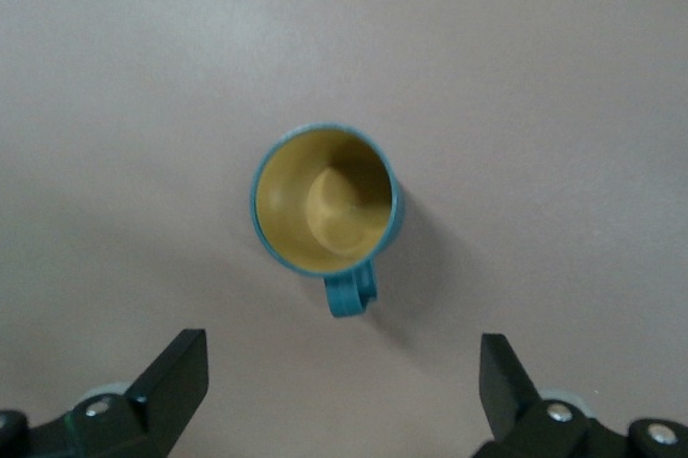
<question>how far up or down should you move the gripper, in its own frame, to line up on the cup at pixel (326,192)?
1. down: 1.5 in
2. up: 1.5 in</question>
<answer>2</answer>
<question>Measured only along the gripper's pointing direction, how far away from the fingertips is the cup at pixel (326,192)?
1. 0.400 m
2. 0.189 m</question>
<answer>2</answer>
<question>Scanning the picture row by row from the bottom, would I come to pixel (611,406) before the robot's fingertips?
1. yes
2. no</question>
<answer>1</answer>
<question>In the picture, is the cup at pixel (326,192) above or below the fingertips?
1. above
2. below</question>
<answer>1</answer>
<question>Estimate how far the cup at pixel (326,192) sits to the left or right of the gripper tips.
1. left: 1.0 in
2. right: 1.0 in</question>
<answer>1</answer>
